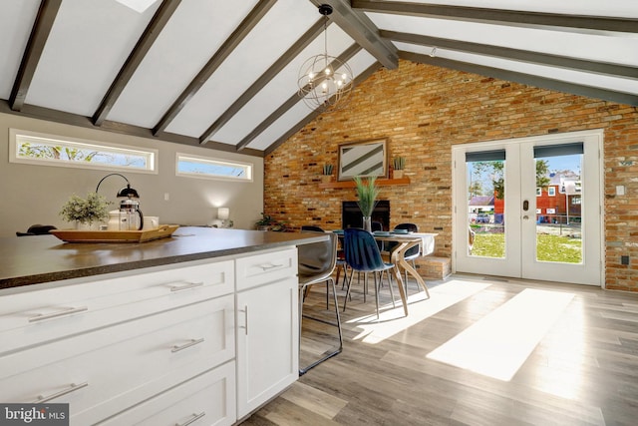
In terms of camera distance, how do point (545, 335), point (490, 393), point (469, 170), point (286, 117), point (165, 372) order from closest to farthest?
point (165, 372) < point (490, 393) < point (545, 335) < point (469, 170) < point (286, 117)

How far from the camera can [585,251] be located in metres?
4.24

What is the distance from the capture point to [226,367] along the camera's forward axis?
1405 millimetres

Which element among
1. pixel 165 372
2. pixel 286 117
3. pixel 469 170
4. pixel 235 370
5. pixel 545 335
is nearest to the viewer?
pixel 165 372

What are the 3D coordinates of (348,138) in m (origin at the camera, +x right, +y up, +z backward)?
(0.57, 1.45, -6.16)

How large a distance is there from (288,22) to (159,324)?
4338mm

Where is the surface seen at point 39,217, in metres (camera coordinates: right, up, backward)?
(-3.91, -0.07, -4.43)

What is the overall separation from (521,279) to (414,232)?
1.96 meters

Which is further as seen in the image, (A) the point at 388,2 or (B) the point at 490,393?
(A) the point at 388,2

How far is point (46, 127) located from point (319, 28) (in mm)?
4089

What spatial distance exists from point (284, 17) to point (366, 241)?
3.20m

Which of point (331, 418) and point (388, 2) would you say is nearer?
point (331, 418)

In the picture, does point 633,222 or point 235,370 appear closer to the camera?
point 235,370

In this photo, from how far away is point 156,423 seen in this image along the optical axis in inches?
45.6

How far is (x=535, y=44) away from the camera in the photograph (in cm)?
348

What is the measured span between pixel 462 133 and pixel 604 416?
4.16 m

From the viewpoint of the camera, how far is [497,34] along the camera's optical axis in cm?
356

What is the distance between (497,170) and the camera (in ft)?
15.8

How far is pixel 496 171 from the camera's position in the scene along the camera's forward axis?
4.83m

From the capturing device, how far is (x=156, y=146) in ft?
18.4

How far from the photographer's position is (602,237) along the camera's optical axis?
4113 millimetres

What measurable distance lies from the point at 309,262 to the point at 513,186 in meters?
3.67

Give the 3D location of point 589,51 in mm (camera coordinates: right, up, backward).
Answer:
(2767, 1651, -3234)
